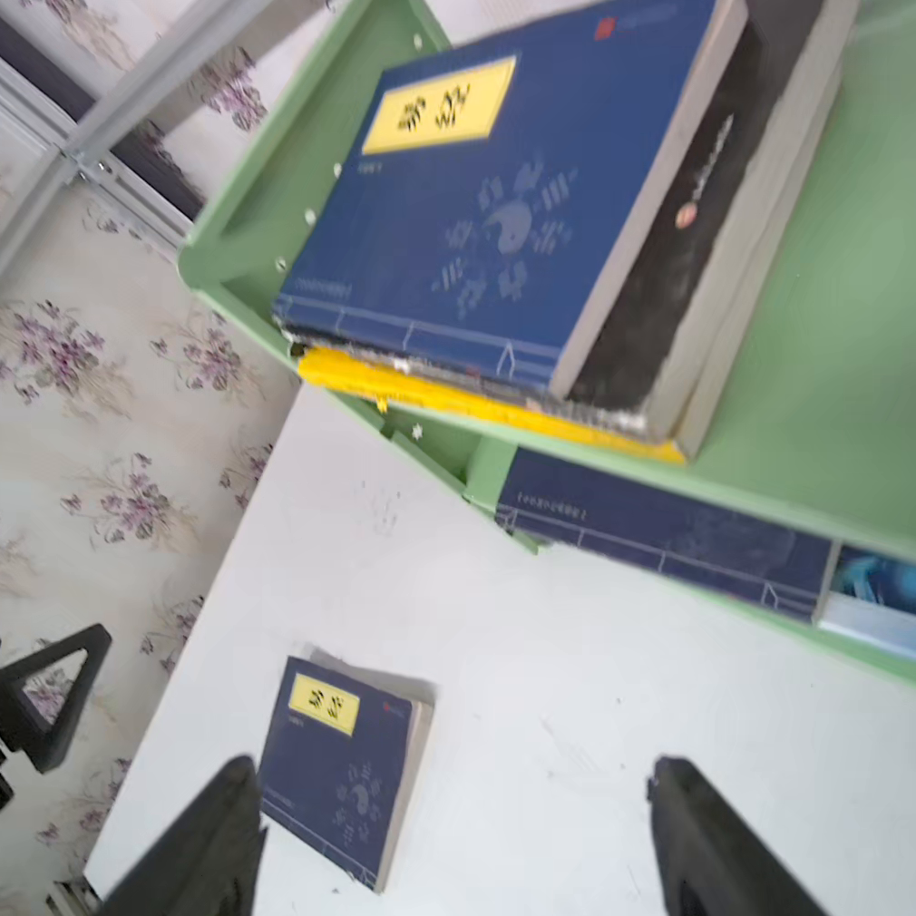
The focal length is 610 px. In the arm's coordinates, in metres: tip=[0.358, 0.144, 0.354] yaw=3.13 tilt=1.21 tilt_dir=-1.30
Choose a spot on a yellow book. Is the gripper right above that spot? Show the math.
Yellow book: pixel (337, 370)
Going straight down, the gripper lands at: (836, 886)
Offset right in the picture ≈ -0.104 m
Offset up in the picture ≈ 0.187 m
Picture right, in the arm's axes = (cos(yaw), sin(yaw)) = (cos(3.13), sin(3.13)) = (-1.000, 0.012)
Picture up, in the arm's axes = (-sin(yaw), cos(yaw)) = (-0.012, -1.000)
Move = offset right * picture right + offset up * picture up = -0.104 * (-1.000, 0.012) + 0.187 * (-0.012, -1.000) = (0.102, -0.188) m
Goal = tip + move = (0.358, 0.144) + (0.102, -0.188) = (0.460, -0.044) m
Distance to move = sqrt(0.102^2 + (-0.188)^2) = 0.214 m
Lined up (within 0.02 m)? 0.214 >= 0.02, so no
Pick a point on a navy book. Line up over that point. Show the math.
Navy book: pixel (664, 532)
Going straight down, the gripper lands at: (836, 886)
Offset right in the picture ≈ -0.010 m
Offset up in the picture ≈ 0.138 m
Picture right, in the arm's axes = (cos(yaw), sin(yaw)) = (cos(3.13), sin(3.13)) = (-1.000, 0.012)
Picture up, in the arm's axes = (-sin(yaw), cos(yaw)) = (-0.012, -1.000)
Move = offset right * picture right + offset up * picture up = -0.010 * (-1.000, 0.012) + 0.138 * (-0.012, -1.000) = (0.008, -0.138) m
Goal = tip + move = (0.358, 0.144) + (0.008, -0.138) = (0.366, 0.006) m
Distance to move = sqrt(0.008^2 + (-0.138)^2) = 0.138 m
Lined up before the move (within 0.02 m)? 0.138 >= 0.02, so no
